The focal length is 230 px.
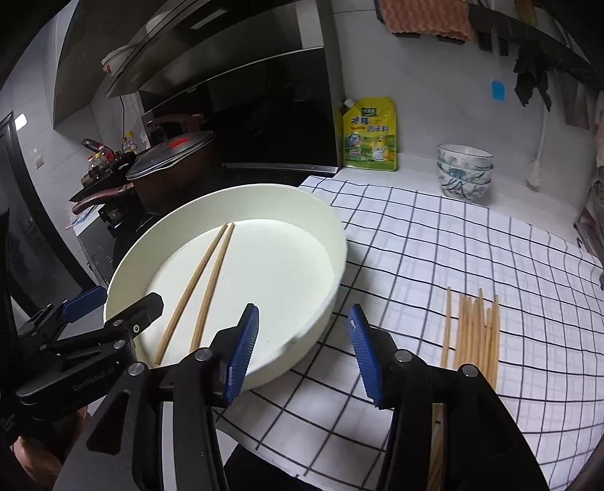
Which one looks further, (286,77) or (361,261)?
(286,77)

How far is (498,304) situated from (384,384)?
25.7 cm

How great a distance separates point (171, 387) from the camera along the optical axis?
0.062 m

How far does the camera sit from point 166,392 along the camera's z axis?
0.061m

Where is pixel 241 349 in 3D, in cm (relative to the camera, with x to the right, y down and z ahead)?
(-2.4, 3.6, 8.4)

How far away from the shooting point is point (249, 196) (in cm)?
33.3

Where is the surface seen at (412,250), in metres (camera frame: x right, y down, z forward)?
(0.151, -0.009, 0.295)

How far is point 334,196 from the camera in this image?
41.4cm

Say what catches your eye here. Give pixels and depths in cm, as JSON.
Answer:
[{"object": "checked cloth", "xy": [434, 242], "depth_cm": 29.9}]

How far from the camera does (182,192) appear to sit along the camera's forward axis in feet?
1.128

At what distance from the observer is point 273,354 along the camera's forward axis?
5.47 inches

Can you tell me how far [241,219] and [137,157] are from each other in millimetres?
415

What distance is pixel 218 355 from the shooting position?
0.077 metres

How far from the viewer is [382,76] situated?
14.55 inches

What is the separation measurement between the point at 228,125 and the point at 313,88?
11.33 inches

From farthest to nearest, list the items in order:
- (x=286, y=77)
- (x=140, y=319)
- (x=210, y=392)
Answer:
(x=286, y=77) → (x=140, y=319) → (x=210, y=392)

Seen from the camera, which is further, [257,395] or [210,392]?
[257,395]

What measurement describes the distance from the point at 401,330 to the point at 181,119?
19.54 inches
